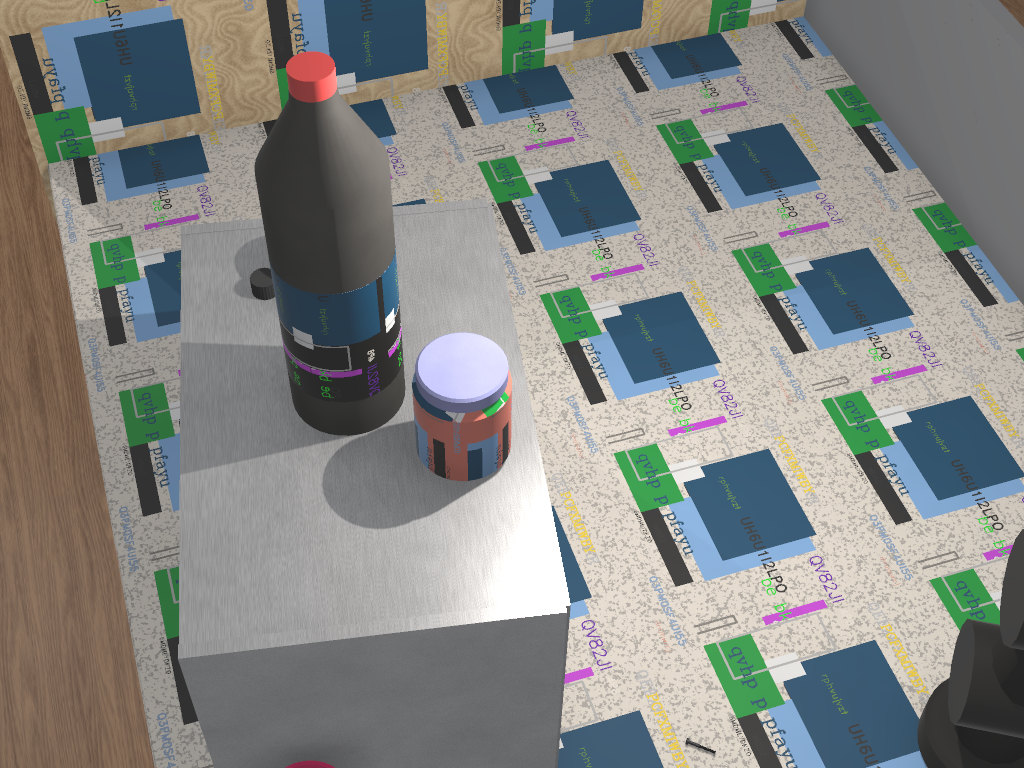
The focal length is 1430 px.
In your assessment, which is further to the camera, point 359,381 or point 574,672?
point 574,672

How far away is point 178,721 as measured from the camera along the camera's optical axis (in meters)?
1.22

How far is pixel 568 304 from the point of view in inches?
60.50

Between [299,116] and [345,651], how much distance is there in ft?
1.20

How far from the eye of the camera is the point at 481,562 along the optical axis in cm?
101.6

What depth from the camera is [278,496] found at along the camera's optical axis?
1.05 m

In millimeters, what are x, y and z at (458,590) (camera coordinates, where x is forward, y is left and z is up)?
(1001, 37, -144)

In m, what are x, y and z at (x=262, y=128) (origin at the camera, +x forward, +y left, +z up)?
(1.718, 0.299, 0.306)

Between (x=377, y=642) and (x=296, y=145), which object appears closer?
(x=296, y=145)

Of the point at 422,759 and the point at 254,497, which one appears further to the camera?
the point at 422,759

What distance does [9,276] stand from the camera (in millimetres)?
2830

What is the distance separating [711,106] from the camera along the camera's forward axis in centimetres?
175.4

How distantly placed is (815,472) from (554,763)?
0.41 m

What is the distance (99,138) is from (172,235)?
6.81 inches

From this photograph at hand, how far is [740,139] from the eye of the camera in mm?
1715

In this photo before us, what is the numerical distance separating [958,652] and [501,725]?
37.3 cm

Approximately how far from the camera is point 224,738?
1.06 m
